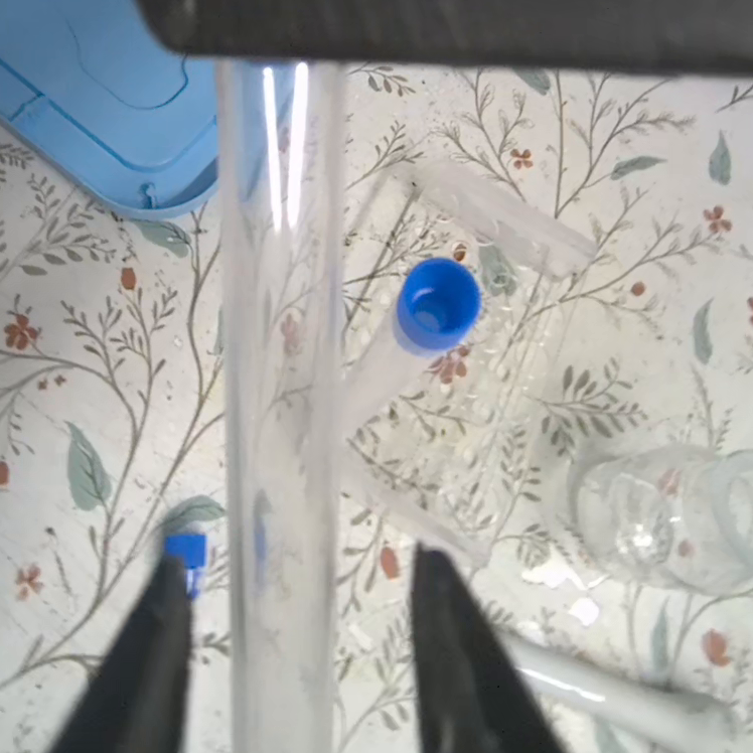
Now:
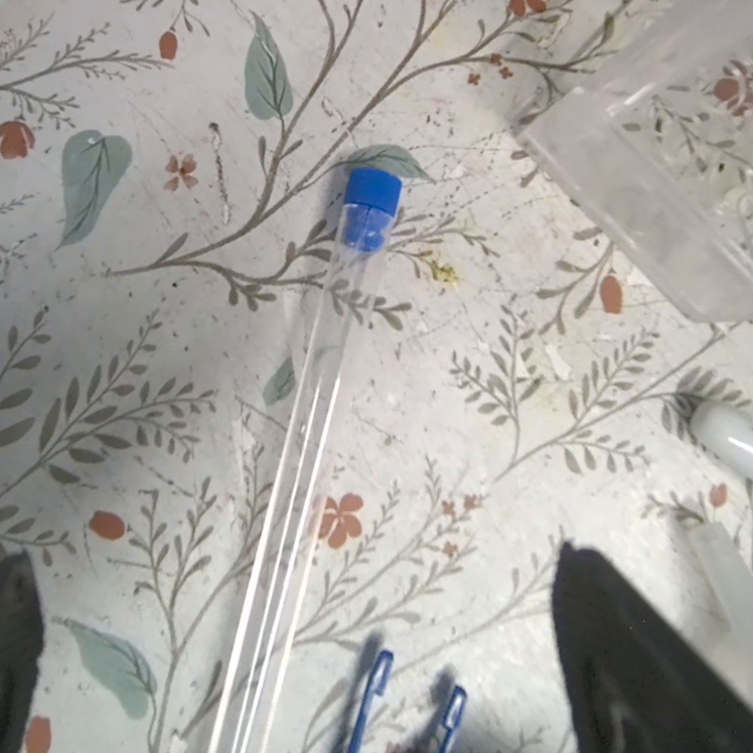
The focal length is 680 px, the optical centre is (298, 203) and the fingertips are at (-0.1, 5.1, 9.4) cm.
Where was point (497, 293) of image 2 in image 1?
[300, 594]
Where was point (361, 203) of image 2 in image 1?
[178, 558]
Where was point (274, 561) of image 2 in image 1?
out of view
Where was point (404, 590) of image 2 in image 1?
out of view
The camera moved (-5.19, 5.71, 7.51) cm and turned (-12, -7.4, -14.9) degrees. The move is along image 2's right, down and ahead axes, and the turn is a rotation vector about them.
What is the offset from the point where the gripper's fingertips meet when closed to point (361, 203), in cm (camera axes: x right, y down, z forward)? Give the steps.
Same point in image 1: (178, 558)
Lens distortion: small, but non-square pixels can throw off triangulation
Depth by eye ≈ 19.0 cm
Right of the camera = (x − centre x) × depth ÷ focal length = (361 − 298) × 19.0 ÷ 680 = 1.8 cm
Down from the camera = (y − centre y) × depth ÷ focal length = (203 − 203) × 19.0 ÷ 680 = 0.0 cm
Offset = (right, down, depth) − fingertips = (1.8, 0.0, 19.0) − (-0.1, 5.1, 9.4) = (1.9, -5.1, 9.6) cm
Would the fingertips close on that exact spot? no
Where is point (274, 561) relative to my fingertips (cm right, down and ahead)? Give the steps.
Same point in image 1: out of view, so can't triangulate
Depth by eye ≈ 18.3 cm
Right of the camera ≈ -0.6 cm
Down from the camera ≈ 9.0 cm
Offset = (right, down, depth) − fingertips = (-0.6, 9.0, 18.3) − (-0.1, 5.1, 9.4) = (-0.5, 3.9, 8.9) cm
Would the fingertips close on that exact spot? no
